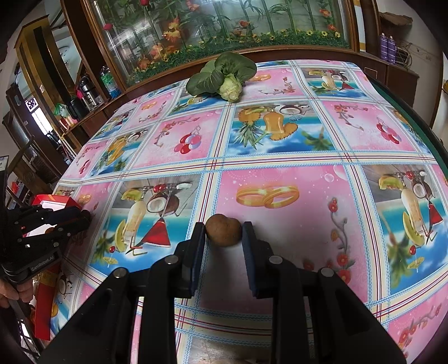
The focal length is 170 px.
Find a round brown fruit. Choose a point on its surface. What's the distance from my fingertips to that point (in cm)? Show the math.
Where the fingertips would meet: at (223, 232), depth ≈ 12.9 cm
Round brown fruit: at (224, 231), depth ≈ 10.7 cm
Ahead = object depth - fingertip depth = 10.7 - 12.9 = -2.2 cm
Right of the fingertips ≈ 0.1 cm
Down from the fingertips ≈ -0.6 cm
Straight-line distance = √(ahead² + right² + down²) = √((-2.2)² + 0.1² + (-0.6)²) = 2.3 cm
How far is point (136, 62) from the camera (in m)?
0.977
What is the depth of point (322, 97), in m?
0.231
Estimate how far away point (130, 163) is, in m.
0.243
